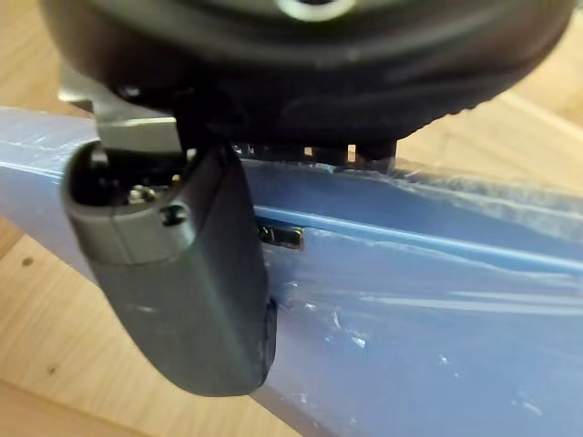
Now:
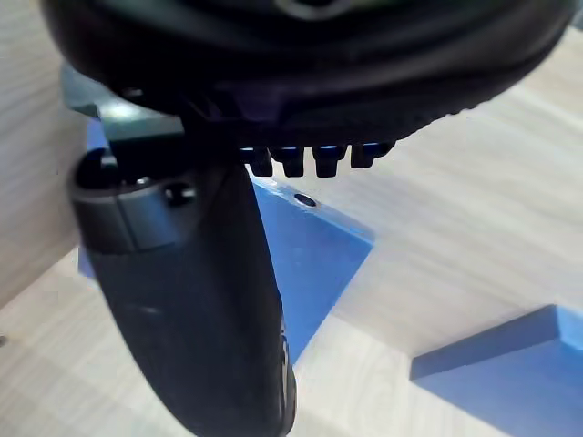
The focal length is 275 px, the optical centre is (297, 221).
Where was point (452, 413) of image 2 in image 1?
hidden
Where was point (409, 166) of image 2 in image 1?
hidden
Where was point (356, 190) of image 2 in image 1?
hidden
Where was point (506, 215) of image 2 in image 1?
hidden
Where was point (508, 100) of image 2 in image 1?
hidden
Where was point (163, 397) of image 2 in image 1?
on the gripper
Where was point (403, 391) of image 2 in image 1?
hidden
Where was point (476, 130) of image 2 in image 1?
hidden
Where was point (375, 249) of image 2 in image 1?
hidden
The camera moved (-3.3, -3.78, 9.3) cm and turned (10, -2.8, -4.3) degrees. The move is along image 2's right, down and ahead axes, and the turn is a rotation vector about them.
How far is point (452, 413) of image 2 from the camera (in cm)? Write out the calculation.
Same point in image 1: hidden, so can't triangulate
Depth by eye ~ 37.9 cm
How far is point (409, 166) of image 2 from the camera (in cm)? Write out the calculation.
Same point in image 1: hidden, so can't triangulate
Depth by eye ~ 21.2 cm
